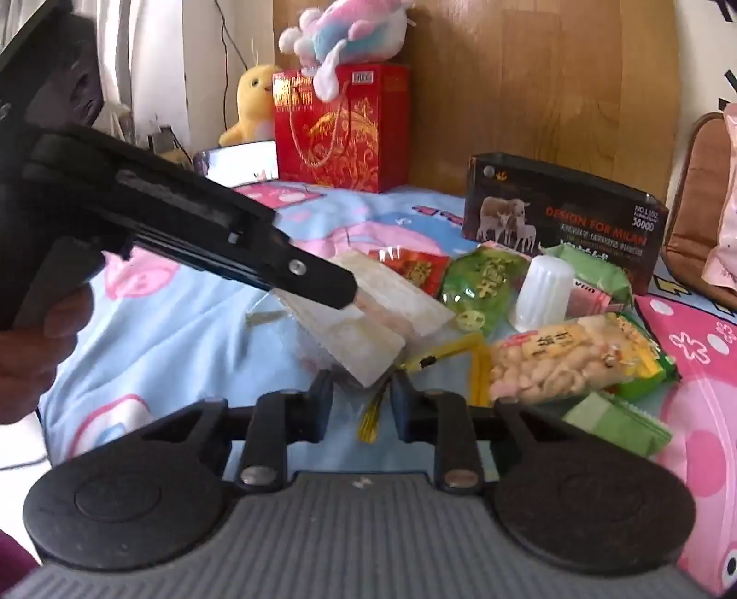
whats closer to the camera the point at (253, 130) or the point at (596, 474) The closer one is the point at (596, 474).
I wonder if the point at (498, 106) is further away from the camera than the point at (531, 537). True or false? True
What distance is there between the point at (531, 537) and the point at (375, 124)? Straight line: 453 mm.
Report the point-to-point distance between the point at (498, 106) and the point at (546, 91). roughly 74 mm
Any idea how far the point at (596, 474) is from the point at (251, 401)? Looks like 158 mm.
Depth reading at the point at (251, 401)? The depth is 167 mm.
